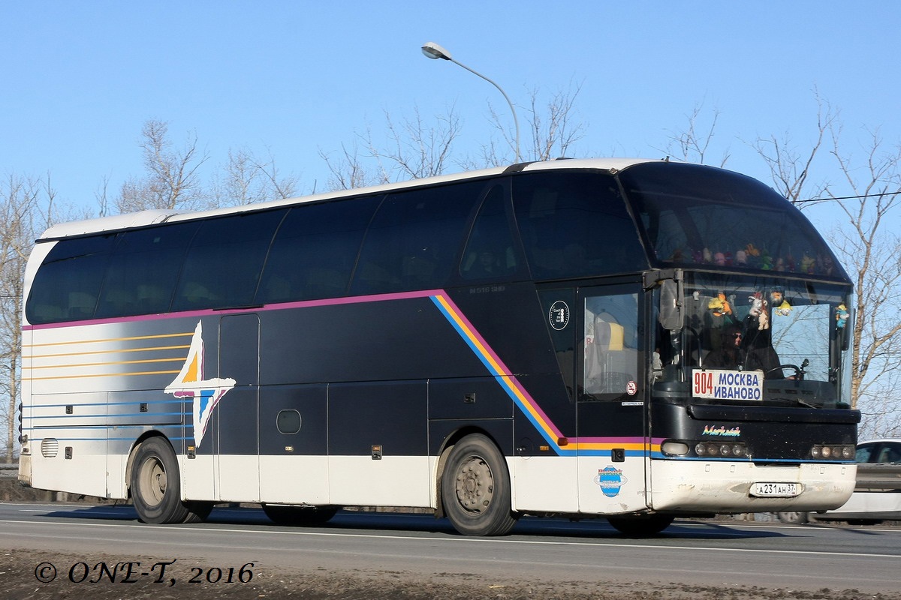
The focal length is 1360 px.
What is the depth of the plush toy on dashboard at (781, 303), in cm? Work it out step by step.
Edges: (779, 290), (779, 316)
True span ~ 28.1 cm
Span in pixels = 316 - 290 = 26 px
Distance = focal length * true span / span in pixels = 1360 * 28.1 / 26 = 1469.8 cm
